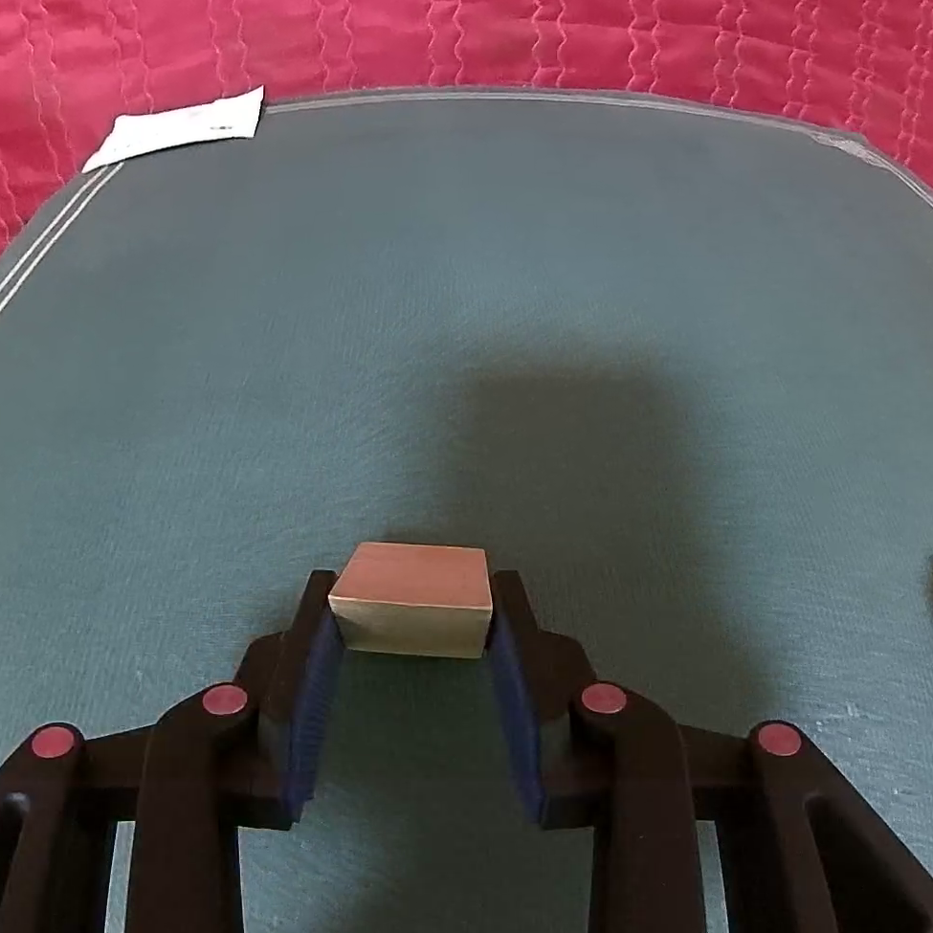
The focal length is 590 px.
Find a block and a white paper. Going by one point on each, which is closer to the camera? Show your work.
Block: at (403, 596), depth ≈ 11.0 cm
White paper: at (227, 117), depth ≈ 41.5 cm
Depths: 11.0 < 41.5
Answer: block
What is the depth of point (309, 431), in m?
0.18
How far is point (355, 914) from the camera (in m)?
0.09
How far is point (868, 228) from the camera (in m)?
0.29
